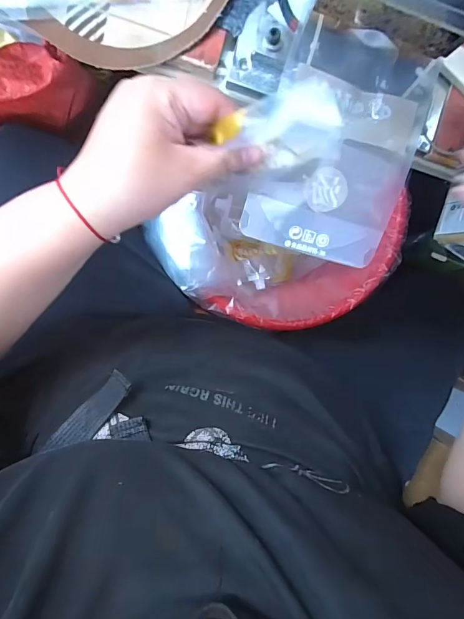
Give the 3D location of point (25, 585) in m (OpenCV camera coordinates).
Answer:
(-0.086, 0.116, 0.160)

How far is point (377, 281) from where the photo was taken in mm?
565

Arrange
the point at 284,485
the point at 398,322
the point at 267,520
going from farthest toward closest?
the point at 398,322, the point at 284,485, the point at 267,520

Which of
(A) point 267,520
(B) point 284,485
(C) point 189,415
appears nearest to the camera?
(A) point 267,520

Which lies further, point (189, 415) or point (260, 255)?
point (260, 255)

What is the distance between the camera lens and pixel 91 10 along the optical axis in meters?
0.315

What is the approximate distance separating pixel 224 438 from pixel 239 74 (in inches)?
12.12

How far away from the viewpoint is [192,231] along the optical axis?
502 millimetres

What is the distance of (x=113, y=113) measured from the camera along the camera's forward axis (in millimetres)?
233

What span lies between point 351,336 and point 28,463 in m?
0.440

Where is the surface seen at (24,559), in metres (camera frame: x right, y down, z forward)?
(-0.092, 0.111, 0.169)

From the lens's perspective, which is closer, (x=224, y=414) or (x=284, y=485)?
(x=284, y=485)

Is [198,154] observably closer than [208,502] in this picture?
No

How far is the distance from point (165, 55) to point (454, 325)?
1.380ft

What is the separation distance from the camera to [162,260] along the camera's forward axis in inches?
20.64

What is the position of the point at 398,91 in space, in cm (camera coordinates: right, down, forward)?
(13.6, -17.9, 31.3)

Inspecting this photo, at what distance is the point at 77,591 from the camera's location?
6.48 inches

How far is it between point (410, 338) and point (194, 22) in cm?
42.3

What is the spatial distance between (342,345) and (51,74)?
0.492 m

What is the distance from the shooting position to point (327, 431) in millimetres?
324

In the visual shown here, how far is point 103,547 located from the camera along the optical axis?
18.3cm

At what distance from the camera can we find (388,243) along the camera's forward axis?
22.53 inches

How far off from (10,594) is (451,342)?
0.471 metres
